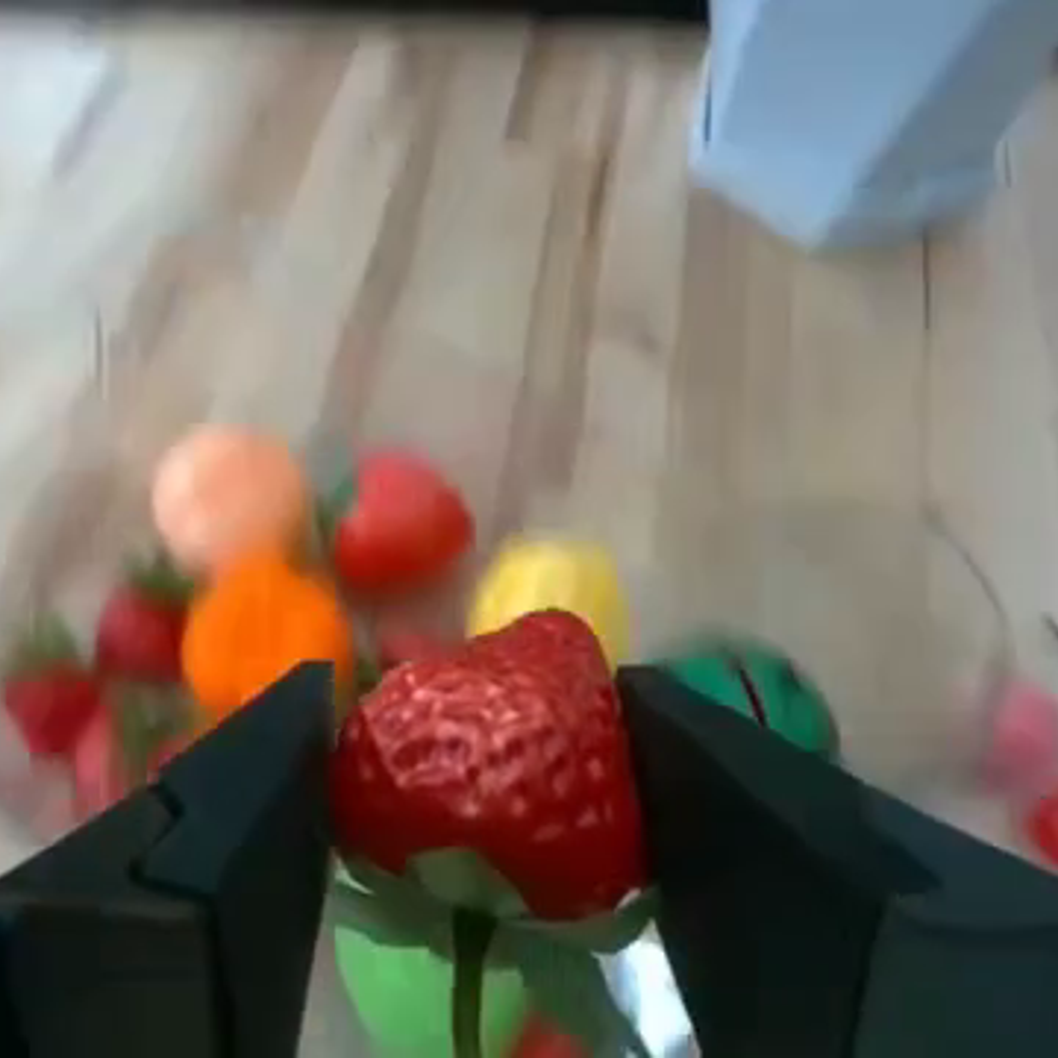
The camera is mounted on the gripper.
the smaller strawberry at (142, 615) measured length:
4 centimeters
